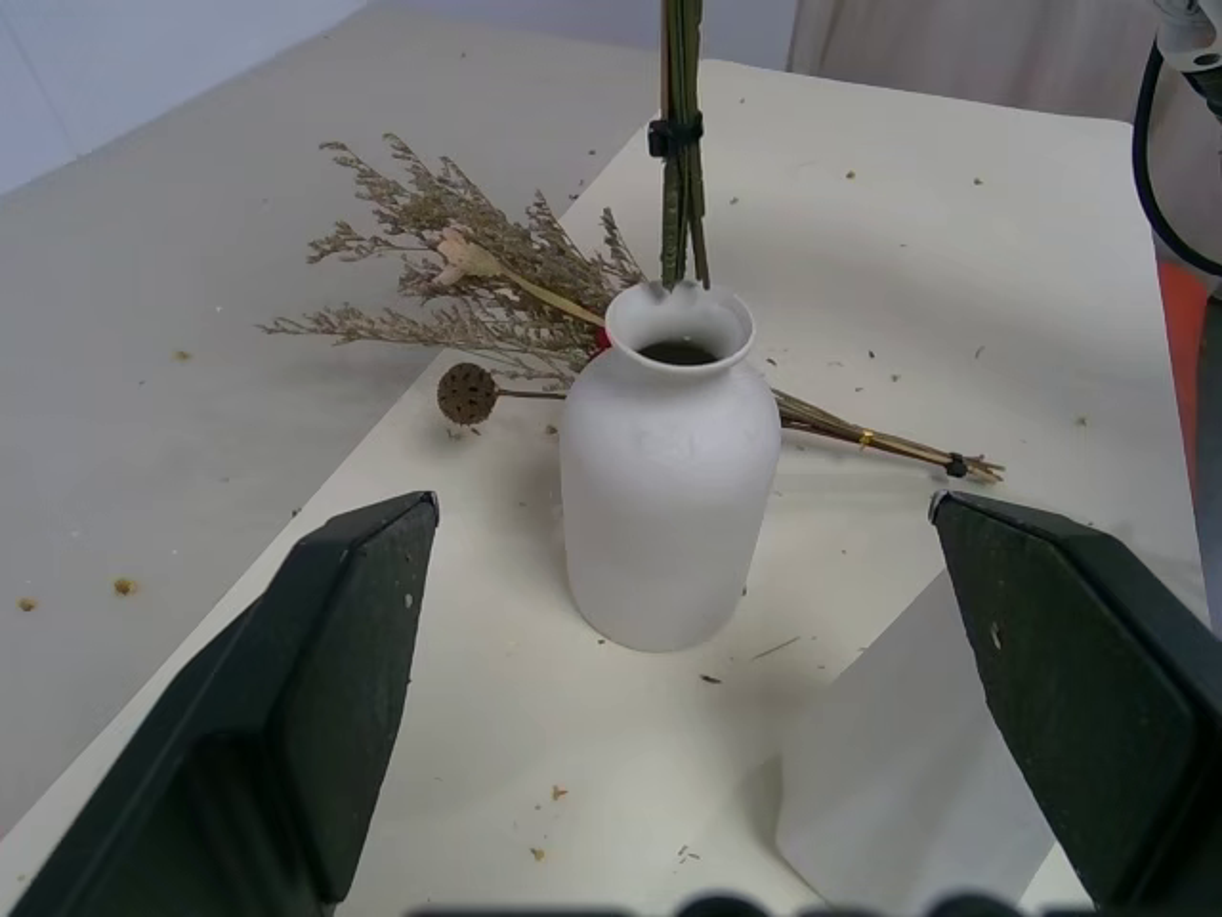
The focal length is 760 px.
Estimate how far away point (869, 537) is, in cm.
33.0
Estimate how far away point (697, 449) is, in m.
0.221
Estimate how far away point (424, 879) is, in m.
0.237
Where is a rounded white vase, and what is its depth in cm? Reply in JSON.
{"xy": [673, 425], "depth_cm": 21.9}
